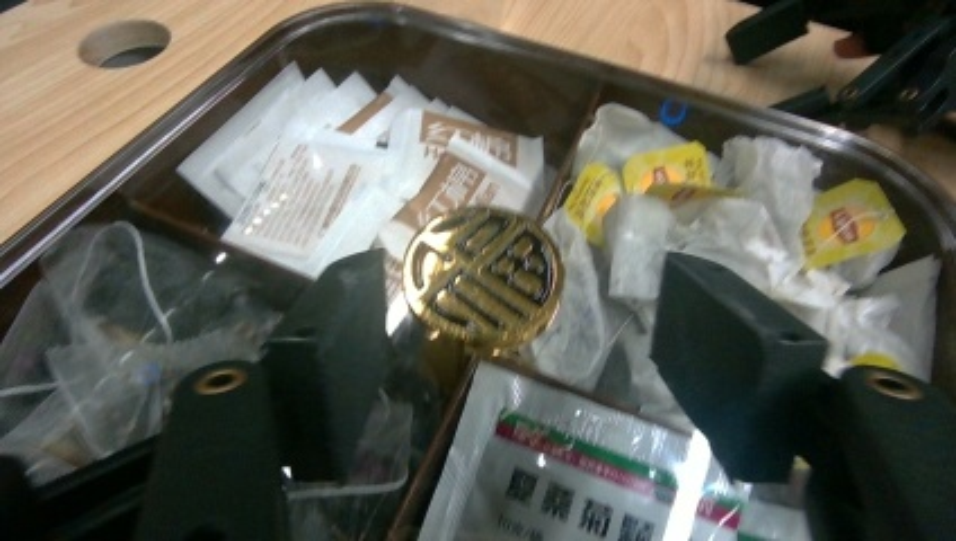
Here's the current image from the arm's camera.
Would the round gold-and-black patterned disc need a longer hook than the small packet at [596, 194] to pull it in to the camera?
No

If the small packet at [596, 194] and the round gold-and-black patterned disc were lined up directly in front of the lens without changing how far each is from it, which would stay fully visible, the round gold-and-black patterned disc or the small packet at [596, 194]?
The round gold-and-black patterned disc

